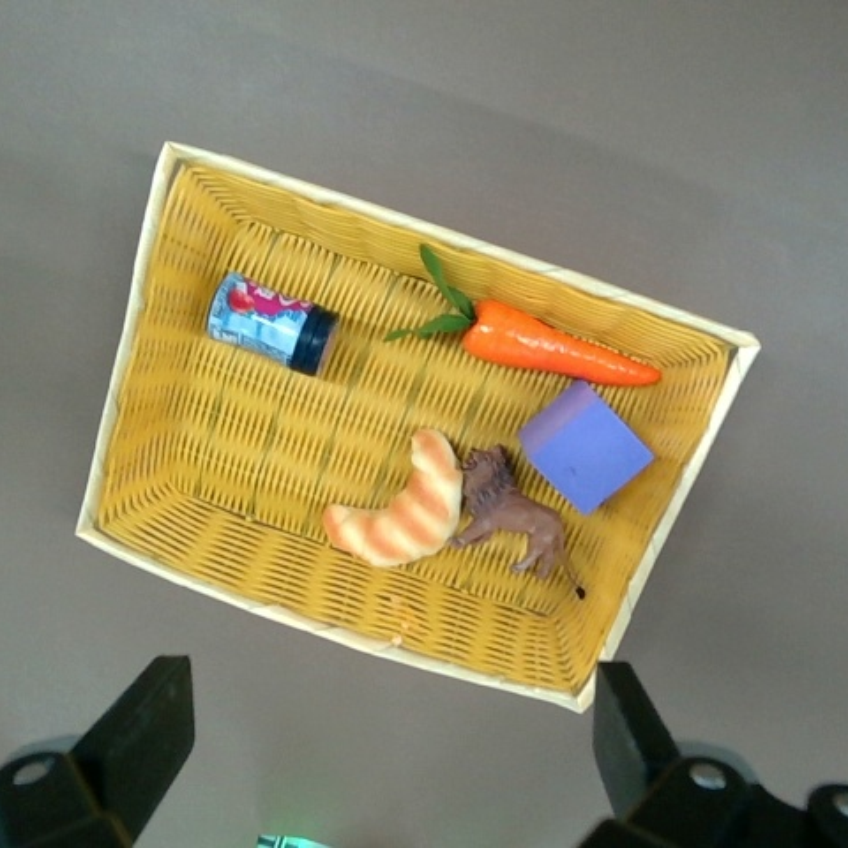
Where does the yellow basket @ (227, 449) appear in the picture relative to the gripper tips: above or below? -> above
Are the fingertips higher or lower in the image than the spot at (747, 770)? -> higher
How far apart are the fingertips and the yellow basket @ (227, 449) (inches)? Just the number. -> 15.4
